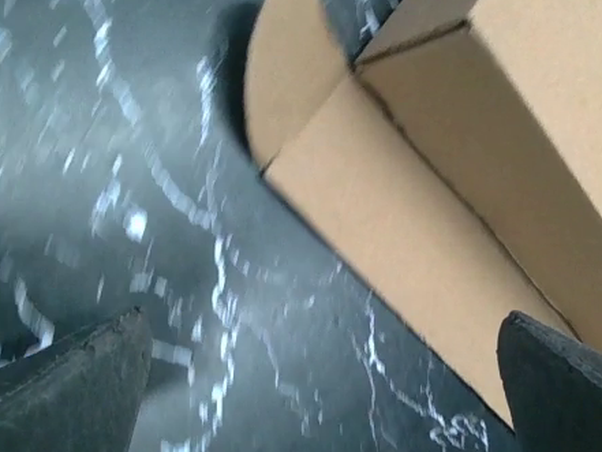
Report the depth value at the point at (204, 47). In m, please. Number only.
0.208

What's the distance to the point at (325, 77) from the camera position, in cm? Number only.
22.9

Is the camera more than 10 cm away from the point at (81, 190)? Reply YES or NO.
YES

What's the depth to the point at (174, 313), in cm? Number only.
20.3

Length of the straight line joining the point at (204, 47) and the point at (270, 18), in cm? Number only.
2.6

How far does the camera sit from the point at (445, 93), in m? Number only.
0.210

